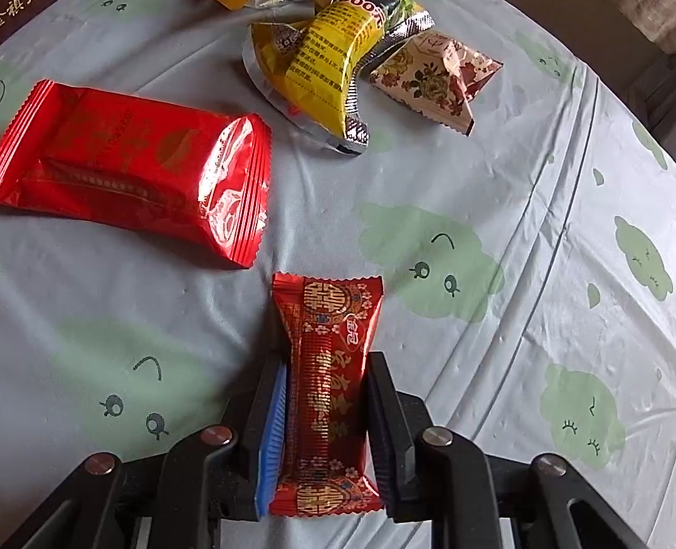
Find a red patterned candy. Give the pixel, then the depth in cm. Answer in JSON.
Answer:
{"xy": [327, 399], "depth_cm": 10.8}

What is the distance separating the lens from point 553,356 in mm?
149

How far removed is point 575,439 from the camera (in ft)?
0.452

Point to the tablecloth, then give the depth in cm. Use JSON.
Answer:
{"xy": [552, 211], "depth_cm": 17.7}

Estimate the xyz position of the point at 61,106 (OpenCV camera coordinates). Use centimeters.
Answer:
(-11.2, -6.7, 11.6)

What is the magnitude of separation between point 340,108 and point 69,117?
10.8cm

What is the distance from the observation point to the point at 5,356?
0.308 ft

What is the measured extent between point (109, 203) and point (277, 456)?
3.87 inches

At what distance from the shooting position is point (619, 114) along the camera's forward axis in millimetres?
243

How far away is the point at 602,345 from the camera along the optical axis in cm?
15.9

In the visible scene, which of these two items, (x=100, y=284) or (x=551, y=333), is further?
(x=551, y=333)

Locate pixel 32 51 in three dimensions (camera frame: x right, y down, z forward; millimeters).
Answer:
(-173, -126, 138)

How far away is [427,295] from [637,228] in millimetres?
178

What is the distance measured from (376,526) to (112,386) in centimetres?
9.7

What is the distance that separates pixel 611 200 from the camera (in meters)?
0.197

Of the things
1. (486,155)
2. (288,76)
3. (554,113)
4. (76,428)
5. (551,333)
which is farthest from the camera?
(554,113)

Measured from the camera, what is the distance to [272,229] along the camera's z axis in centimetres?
13.6

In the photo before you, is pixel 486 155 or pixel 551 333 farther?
pixel 486 155

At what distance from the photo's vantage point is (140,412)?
10.3 cm
